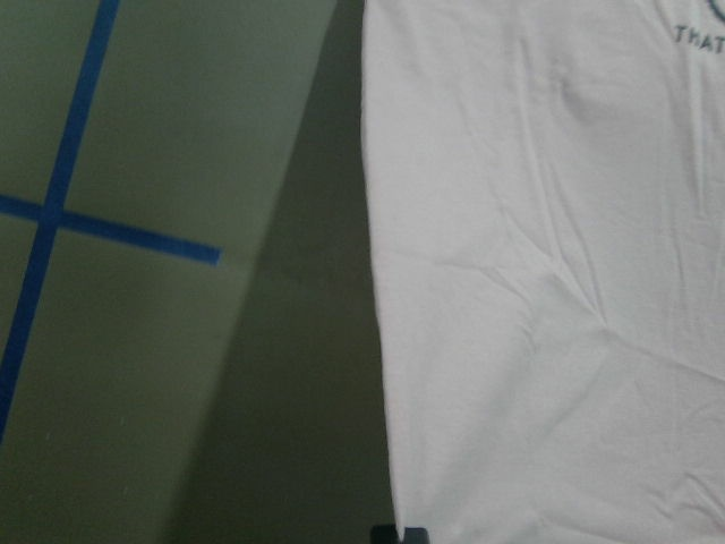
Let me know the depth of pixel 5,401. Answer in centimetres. 28 centimeters
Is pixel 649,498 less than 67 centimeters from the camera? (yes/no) yes
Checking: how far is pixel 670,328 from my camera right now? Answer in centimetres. 29 centimeters
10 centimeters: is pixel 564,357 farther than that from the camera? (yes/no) yes
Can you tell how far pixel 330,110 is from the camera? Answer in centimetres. 30 centimeters
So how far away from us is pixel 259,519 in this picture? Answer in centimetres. 30 centimeters
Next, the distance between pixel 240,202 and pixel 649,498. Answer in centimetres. 27 centimeters
